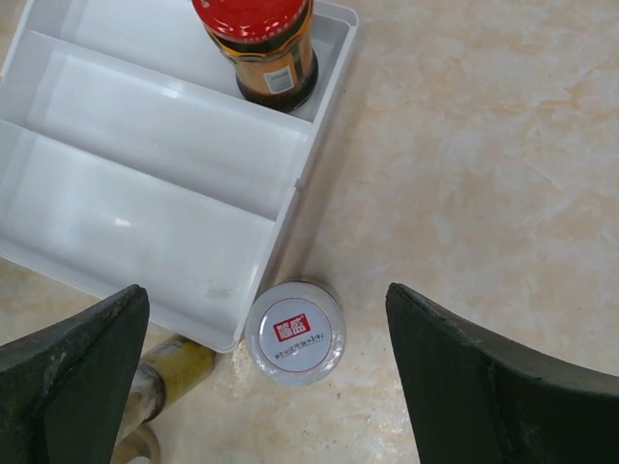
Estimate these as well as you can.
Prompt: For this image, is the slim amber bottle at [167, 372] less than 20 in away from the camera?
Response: yes

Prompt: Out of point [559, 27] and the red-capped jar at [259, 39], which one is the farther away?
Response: Point [559, 27] is farther.

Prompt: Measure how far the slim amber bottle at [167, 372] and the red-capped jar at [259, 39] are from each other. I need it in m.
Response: 0.205 m or so.

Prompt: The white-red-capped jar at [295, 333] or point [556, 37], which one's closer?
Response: It looks like the white-red-capped jar at [295, 333] is nearer.

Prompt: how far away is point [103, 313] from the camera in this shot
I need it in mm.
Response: About 107 mm.

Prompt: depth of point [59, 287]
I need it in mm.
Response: It's roughly 358 mm from the lens.

